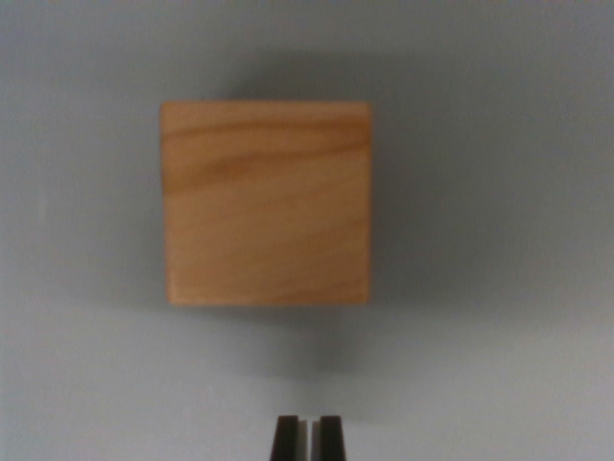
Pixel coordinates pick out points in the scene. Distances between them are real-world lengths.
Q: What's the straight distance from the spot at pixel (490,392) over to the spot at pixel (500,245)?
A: Estimated: 43 mm.
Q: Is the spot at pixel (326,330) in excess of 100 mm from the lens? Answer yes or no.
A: yes
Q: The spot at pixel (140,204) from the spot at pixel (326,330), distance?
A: Roughly 64 mm in a straight line.
